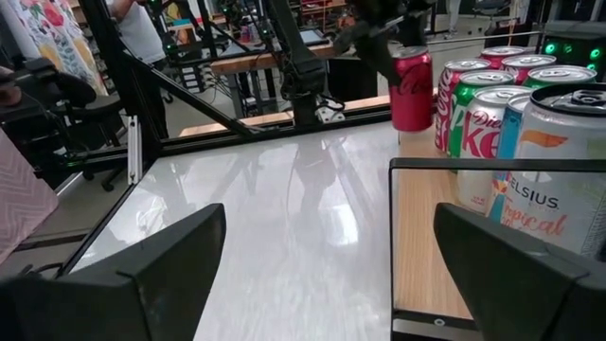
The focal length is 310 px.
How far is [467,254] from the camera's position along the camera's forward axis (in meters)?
0.089

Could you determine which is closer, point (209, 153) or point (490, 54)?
point (490, 54)

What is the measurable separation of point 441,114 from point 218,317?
38.0cm

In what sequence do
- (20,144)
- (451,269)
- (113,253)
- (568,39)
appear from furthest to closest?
(568,39), (20,144), (113,253), (451,269)

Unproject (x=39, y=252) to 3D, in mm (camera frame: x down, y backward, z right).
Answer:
(516, -1928, -1651)

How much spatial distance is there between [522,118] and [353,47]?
0.318 m

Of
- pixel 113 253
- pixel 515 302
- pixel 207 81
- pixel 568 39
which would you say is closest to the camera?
pixel 515 302

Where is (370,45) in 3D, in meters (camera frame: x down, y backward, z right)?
(-0.172, -0.424, 0.096)

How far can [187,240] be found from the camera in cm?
7.9

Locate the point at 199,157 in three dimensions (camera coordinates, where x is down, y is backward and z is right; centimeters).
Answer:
(-2.9, -68.9, -22.7)

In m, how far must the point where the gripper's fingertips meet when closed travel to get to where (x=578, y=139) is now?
0.148

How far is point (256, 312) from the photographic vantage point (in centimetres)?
32.3

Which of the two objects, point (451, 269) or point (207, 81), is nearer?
point (451, 269)

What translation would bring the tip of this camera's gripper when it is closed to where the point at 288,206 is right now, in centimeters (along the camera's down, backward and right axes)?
(3.6, -37.1, -3.0)

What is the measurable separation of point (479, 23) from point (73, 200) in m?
5.408

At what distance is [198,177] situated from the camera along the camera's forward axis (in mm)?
607

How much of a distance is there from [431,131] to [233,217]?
359 millimetres

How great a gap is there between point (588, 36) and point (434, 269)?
3417 millimetres

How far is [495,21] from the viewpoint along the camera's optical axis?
14.060 feet

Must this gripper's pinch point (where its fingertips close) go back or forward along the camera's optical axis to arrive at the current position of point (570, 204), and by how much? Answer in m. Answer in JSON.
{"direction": "forward", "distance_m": 0.067}

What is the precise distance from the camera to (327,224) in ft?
1.397

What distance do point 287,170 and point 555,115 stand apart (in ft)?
1.462

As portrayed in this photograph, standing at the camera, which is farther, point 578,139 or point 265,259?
point 265,259

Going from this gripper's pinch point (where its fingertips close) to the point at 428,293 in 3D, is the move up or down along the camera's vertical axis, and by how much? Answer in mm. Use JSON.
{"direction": "down", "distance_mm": 85}

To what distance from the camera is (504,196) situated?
0.224m

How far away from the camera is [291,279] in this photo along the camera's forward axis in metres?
0.353

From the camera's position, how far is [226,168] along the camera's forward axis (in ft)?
2.055
